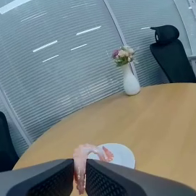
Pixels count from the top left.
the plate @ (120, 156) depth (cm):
26.3
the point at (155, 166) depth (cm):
20.8
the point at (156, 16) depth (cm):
100.0
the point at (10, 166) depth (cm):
55.9
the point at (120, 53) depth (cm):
62.1
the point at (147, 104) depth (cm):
51.2
